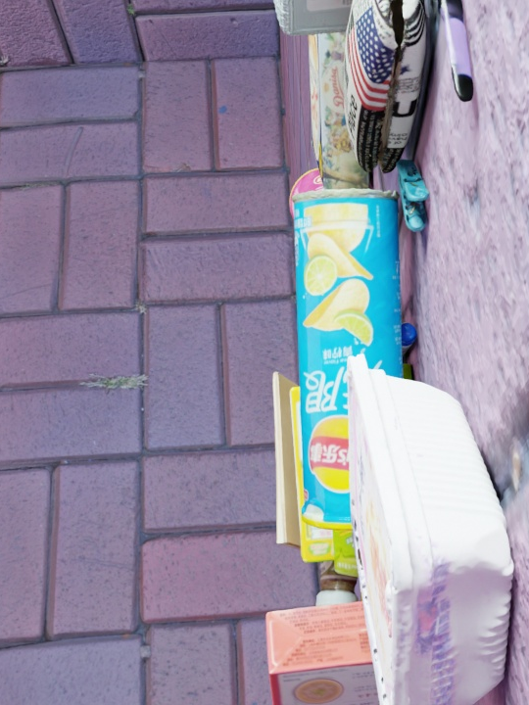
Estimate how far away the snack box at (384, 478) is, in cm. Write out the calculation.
Edge pixels: (381, 369), (389, 603)
True span across the line of sight ≈ 17.3 cm
Apparent span = √((389 - 381)² + (603 - 369)²) = 234 px
Focal length ≈ 900 px
Depth = focal length · true span / apparent span = 900 · 17.3 / 234 = 66.5 cm
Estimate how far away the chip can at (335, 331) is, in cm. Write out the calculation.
Edge pixels: (335, 189), (348, 522)
True span across the line of sight ≈ 21.6 cm
Apparent span = √((348 - 335)² + (522 - 189)²) = 333 px
Depth = focal length · true span / apparent span = 900 · 21.6 / 333 = 58.4 cm
